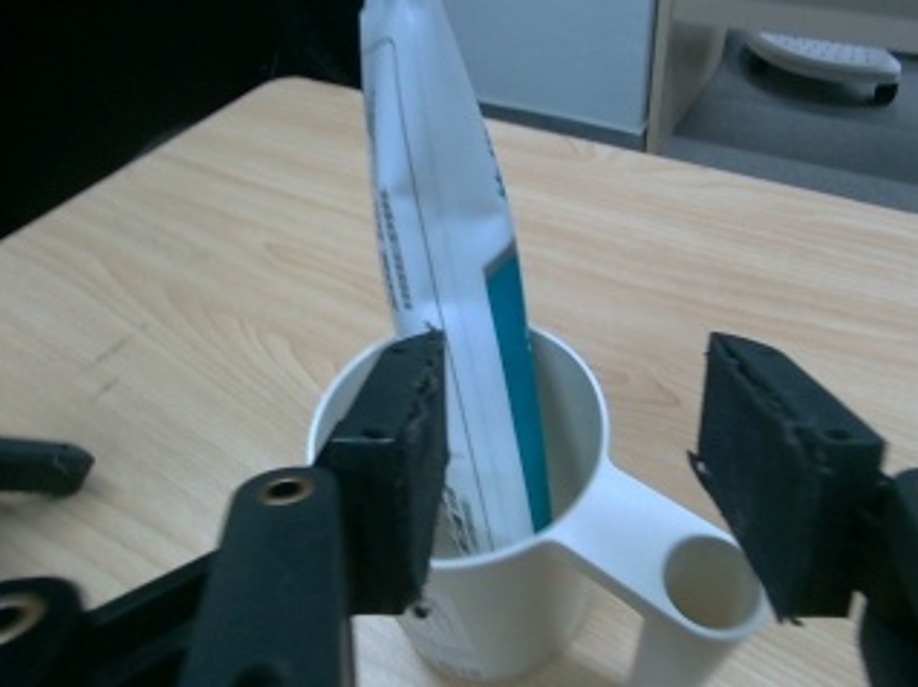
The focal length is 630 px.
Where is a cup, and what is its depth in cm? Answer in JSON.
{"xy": [497, 616], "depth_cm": 15.6}
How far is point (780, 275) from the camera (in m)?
0.330
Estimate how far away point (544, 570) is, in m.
0.145
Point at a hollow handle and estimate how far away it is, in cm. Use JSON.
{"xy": [656, 555], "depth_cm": 12.9}
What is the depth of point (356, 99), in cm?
49.5
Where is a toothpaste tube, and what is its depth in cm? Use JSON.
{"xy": [451, 272], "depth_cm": 15.6}
